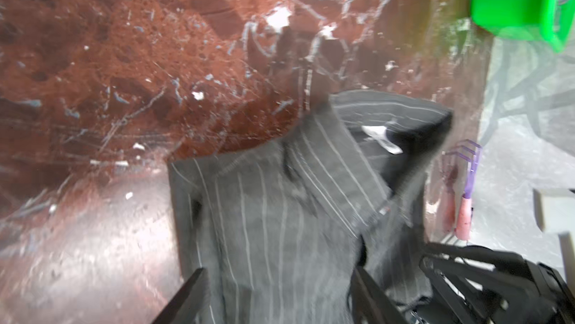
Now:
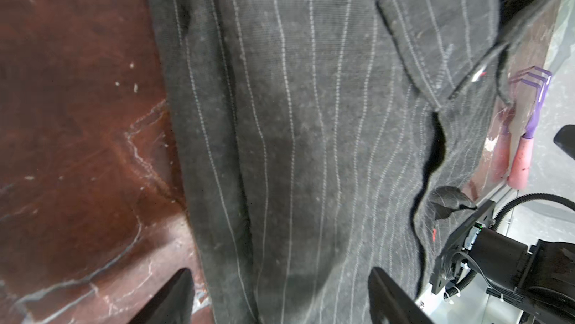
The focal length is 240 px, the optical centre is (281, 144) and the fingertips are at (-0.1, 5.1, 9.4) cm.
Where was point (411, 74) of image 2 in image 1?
[334, 220]
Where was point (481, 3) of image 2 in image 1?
[372, 186]
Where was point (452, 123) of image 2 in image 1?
[373, 234]
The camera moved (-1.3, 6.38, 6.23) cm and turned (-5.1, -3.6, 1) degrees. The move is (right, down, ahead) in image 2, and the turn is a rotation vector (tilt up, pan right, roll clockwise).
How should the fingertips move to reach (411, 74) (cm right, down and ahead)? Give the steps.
In image 1: (334, 220)
Lens distortion: small, but non-square pixels can throw off triangulation
Estimated depth ≈ 9.9 cm
Right of the camera ≈ 5.4 cm
Down from the camera ≈ -2.7 cm
From the fingertips = (right, down, depth) - fingertips = (5.4, -2.7, 9.9) - (-0.1, 5.1, 9.4) = (5.5, -7.8, 0.5) cm
Between the fingers? no
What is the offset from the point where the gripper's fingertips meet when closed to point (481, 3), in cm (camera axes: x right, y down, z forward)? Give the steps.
In image 1: (372, 186)
Lens distortion: small
With the camera's turn undone = (372, 186) rotated by (5.1, 3.6, -1) degrees = (389, 163)
Parallax in y = 163 - 3 = 160 px
Pixels from centre = 163 - 144 = 19 px
Depth = (focal length * move down - pixels from centre * move ahead) / parallax = (240 * 6.38 - 19 * 6.23) / 160 = (1531.2 - 118.37) / 160 = 1412.83 / 160 = 8.8 cm
Right of the camera ≈ 7.4 cm
Down from the camera ≈ -4.9 cm
From the fingertips = (right, down, depth) - fingertips = (7.4, -4.9, 8.8) - (-0.1, 5.1, 9.4) = (7.5, -10.0, -0.6) cm
Between the fingers? no
